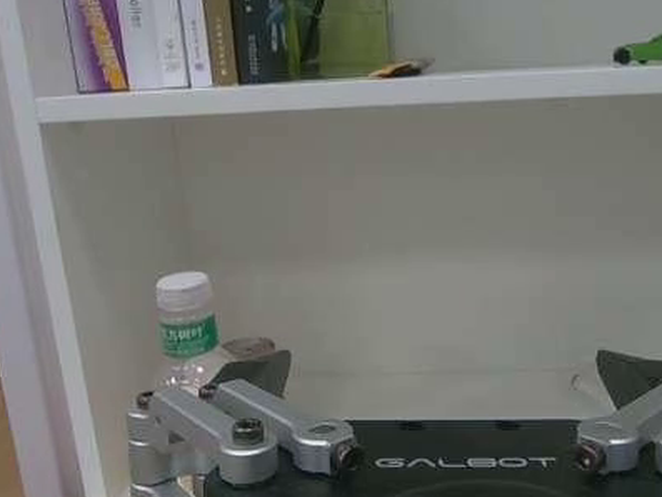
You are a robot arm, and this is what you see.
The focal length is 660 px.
Out of pixel (190,364) and pixel (412,384), which one is the farther away?
(A) pixel (412,384) (B) pixel (190,364)
Answer: A
What's the as-the-crow-flies distance from pixel (190,364) to pixel (20,456)?
(A) 81.8 centimetres (B) 49.7 centimetres
Answer: B
How far is it from pixel (564,254) over to pixel (252,10)?
(A) 10.2 centimetres (B) 42.1 centimetres (C) 20.7 centimetres (D) 85.6 centimetres
Answer: B
Compared with pixel (554,89), is pixel (252,10) farther from the camera?
(A) No (B) Yes
Answer: B
Distance of pixel (564,254) from the lens?
(A) 70.5 centimetres (B) 140.4 centimetres
Answer: A
Distance, pixel (412,384) to pixel (554,89)?
(A) 41.7 centimetres (B) 21.9 centimetres
Answer: A
What's the z-distance of pixel (4,54) from the camera?
(A) 49.2 centimetres (B) 23.8 centimetres (C) 211.1 centimetres (D) 101.9 centimetres
Answer: A
what is distance of pixel (20,456) to the camera
(A) 50.9 centimetres (B) 89.5 centimetres
Answer: B
